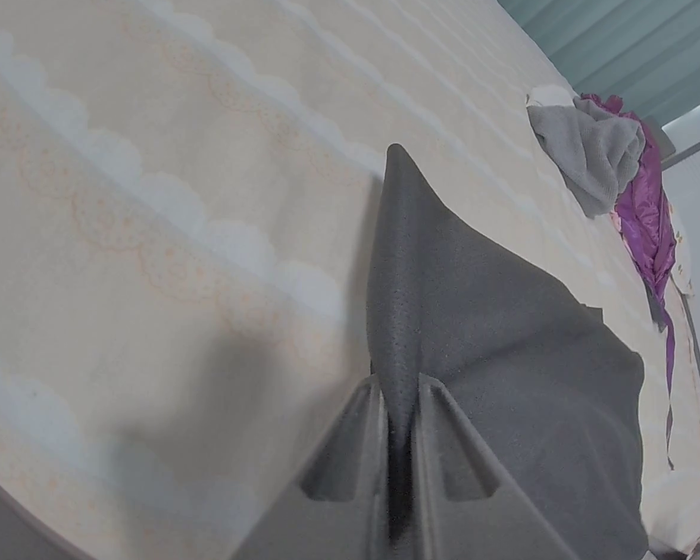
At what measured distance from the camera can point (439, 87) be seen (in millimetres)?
215

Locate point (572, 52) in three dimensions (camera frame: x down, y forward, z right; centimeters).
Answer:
(-103.2, 93.7, 101.2)

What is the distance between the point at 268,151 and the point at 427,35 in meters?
0.25

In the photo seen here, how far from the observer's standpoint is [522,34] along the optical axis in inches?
27.64

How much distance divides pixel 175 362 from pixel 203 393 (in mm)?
12

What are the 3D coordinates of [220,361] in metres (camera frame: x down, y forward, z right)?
(0.025, 0.093, -0.040)

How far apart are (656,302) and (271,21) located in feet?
2.21

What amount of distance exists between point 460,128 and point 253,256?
7.50 inches

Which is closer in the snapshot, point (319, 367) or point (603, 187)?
point (319, 367)

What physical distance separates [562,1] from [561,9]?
0.04 meters

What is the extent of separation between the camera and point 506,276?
15.2 cm

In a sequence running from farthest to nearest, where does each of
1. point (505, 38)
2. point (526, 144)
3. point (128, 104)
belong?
point (505, 38) > point (526, 144) > point (128, 104)

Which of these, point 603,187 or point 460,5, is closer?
point 603,187

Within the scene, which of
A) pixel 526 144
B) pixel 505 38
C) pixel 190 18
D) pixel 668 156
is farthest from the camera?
pixel 668 156

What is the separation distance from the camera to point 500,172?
220mm

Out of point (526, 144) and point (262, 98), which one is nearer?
point (262, 98)

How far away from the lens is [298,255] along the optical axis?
0.381ft

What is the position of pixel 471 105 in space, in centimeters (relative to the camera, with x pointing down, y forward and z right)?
(-15.7, 23.6, 10.8)

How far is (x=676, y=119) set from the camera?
89.8cm

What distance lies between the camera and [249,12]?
13.5cm

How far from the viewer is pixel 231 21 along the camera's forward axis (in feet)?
0.42

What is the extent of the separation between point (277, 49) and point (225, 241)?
0.12 metres

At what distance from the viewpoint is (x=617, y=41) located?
0.79 meters
